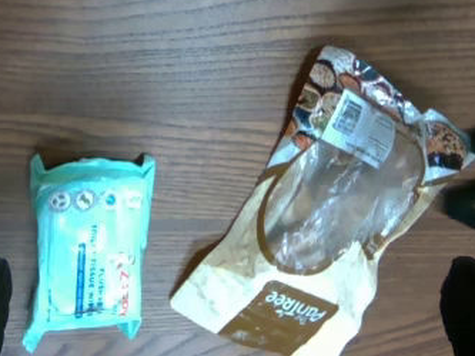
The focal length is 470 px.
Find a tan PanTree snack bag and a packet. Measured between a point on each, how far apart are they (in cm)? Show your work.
Tan PanTree snack bag: pixel (278, 291), depth ~ 33.0 cm
Packet: pixel (92, 194), depth ~ 29.1 cm
Difference across the image ~ 14.4 cm
Depth difference = 33.0 - 29.1 = 3.9 cm
Total distance = sqrt(difference across the image**2 + depth difference**2) = sqrt(14.4**2 + 3.9**2) = 14.9 cm
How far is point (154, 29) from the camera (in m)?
0.31
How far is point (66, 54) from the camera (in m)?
0.29
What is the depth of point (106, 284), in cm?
29.7
